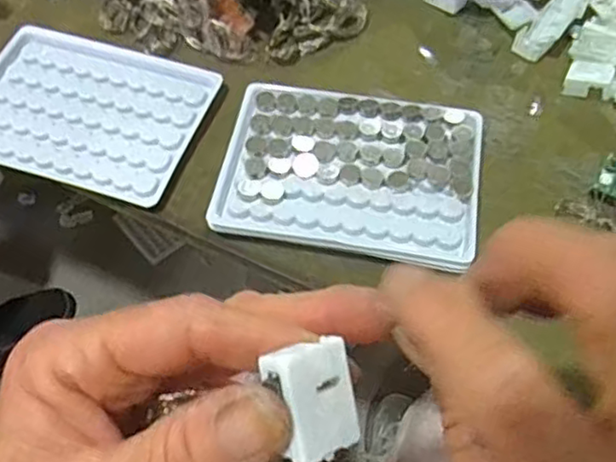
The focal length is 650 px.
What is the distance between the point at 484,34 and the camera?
0.401m

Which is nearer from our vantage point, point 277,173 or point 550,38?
point 277,173

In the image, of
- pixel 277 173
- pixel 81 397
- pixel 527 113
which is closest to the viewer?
pixel 81 397

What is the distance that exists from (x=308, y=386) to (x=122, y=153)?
0.236 meters

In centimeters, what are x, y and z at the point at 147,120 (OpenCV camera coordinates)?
(-8.9, -6.1, 36.2)

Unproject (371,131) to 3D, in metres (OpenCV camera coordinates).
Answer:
(0.033, -0.052, 0.340)

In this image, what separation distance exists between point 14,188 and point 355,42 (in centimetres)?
96.8

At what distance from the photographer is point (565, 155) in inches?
14.02

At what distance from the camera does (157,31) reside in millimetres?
398

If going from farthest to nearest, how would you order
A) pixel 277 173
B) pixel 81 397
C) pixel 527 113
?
pixel 527 113, pixel 277 173, pixel 81 397

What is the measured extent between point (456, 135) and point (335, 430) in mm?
220

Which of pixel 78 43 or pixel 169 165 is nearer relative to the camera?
pixel 169 165

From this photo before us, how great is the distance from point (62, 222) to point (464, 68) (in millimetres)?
953

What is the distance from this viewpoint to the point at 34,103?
36.8 cm

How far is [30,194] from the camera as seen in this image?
1181 millimetres

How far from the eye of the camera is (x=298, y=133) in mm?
341

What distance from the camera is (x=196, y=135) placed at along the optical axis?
1.163 ft

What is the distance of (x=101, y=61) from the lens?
0.384 meters

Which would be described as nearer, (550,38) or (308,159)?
(308,159)

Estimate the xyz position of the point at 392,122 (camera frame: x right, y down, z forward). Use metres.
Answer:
(0.045, -0.058, 0.344)

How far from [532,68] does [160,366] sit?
305 millimetres

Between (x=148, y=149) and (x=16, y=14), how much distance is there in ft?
0.479

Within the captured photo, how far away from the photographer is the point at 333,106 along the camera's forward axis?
1.147ft
